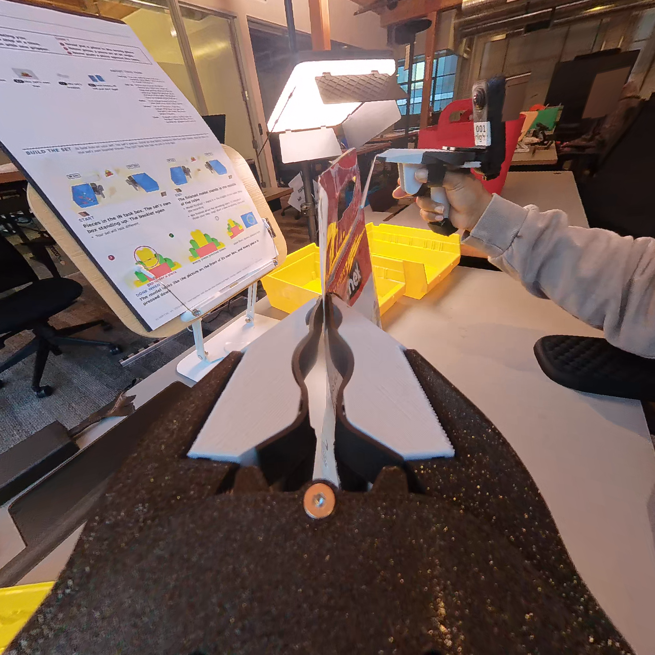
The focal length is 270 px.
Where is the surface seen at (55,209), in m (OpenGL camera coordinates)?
(-0.311, 0.135, -0.314)

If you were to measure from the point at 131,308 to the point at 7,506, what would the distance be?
1.024 feet

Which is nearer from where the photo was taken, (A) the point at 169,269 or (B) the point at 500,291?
(A) the point at 169,269

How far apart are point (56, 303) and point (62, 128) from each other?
161.3 centimetres

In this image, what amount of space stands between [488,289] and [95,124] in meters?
0.798

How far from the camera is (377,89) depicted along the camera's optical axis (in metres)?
0.502

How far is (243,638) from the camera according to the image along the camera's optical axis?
3.8cm

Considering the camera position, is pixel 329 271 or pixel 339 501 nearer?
pixel 339 501

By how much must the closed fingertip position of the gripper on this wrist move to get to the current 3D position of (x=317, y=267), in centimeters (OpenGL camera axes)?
(-3.0, 16.3, -66.7)

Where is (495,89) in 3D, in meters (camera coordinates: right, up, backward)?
(0.223, 0.316, -0.365)

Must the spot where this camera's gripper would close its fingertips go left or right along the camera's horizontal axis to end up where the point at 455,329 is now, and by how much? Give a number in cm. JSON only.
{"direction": "right", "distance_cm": 26.8}

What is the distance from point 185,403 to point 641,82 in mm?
7372

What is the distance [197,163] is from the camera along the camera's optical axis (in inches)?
17.73

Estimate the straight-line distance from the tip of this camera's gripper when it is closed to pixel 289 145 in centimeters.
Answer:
74.2

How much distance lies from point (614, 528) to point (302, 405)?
1.378 feet

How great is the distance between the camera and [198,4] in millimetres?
3302

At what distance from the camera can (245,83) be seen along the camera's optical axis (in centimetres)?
414.3

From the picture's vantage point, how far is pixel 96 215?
13.50 inches

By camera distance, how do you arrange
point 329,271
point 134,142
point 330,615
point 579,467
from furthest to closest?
point 134,142 → point 579,467 → point 329,271 → point 330,615

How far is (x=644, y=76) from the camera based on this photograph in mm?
4198

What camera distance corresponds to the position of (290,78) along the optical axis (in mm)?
499

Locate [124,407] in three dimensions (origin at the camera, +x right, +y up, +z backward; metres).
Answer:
(-0.359, -0.141, -0.485)

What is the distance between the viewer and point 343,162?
5.55 inches

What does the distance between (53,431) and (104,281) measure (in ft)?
0.894

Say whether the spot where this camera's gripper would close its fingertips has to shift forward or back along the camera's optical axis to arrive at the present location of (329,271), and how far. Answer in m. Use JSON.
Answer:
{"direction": "back", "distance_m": 0.019}

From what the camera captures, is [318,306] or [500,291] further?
[500,291]

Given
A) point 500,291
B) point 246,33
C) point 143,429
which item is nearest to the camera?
point 143,429
